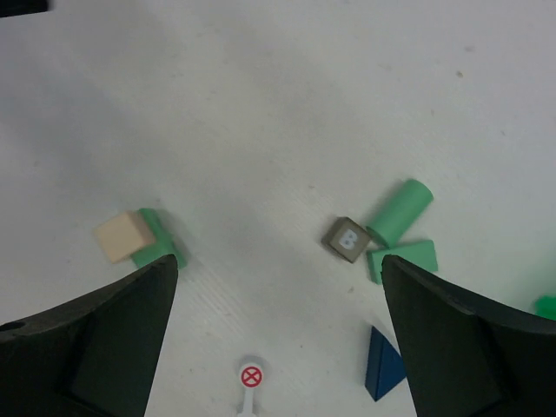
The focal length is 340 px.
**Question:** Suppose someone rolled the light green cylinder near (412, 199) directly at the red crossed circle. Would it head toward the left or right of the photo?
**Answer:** left

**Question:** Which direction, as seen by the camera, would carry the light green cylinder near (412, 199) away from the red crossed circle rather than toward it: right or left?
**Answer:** right

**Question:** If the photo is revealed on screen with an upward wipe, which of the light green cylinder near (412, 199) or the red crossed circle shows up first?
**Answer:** the red crossed circle

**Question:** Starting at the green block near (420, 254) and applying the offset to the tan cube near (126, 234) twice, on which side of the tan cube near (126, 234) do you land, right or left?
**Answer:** left

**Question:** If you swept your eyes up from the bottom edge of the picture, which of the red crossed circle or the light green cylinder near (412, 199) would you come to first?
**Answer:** the red crossed circle

